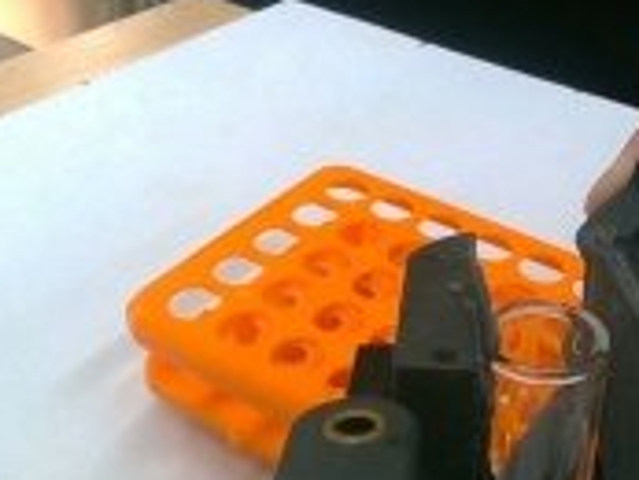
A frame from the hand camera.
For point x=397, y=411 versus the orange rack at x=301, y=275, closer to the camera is point x=397, y=411.
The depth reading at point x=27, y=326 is three hundred forty-nine millimetres.
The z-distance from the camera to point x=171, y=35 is six hundred forty-two millimetres.
